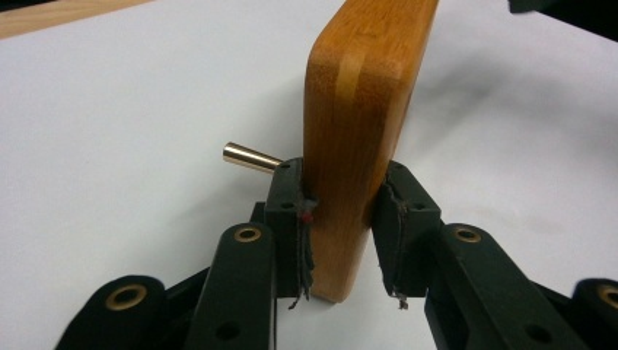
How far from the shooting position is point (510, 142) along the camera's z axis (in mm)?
243

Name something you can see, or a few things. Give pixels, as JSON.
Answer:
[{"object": "small brass pin", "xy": [248, 155]}]

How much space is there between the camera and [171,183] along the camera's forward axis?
0.182 meters

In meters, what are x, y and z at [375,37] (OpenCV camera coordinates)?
(0.015, -0.032, 0.072)

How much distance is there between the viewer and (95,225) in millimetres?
161

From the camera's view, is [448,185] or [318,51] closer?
[318,51]

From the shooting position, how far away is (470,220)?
0.191 meters

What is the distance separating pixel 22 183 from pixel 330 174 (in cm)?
18.3

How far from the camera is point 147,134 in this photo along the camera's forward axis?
202 mm

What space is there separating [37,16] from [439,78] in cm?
38.5

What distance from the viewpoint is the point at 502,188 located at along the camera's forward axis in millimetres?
211

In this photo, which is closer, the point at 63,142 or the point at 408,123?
the point at 63,142

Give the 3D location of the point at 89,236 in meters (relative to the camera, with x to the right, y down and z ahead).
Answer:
(-0.109, 0.031, 0.156)

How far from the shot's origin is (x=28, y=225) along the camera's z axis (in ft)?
0.513

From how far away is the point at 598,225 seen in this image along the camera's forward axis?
0.201 meters

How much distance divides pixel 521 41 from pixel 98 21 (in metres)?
0.436

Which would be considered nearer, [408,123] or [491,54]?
[408,123]

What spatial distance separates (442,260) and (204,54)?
257 millimetres
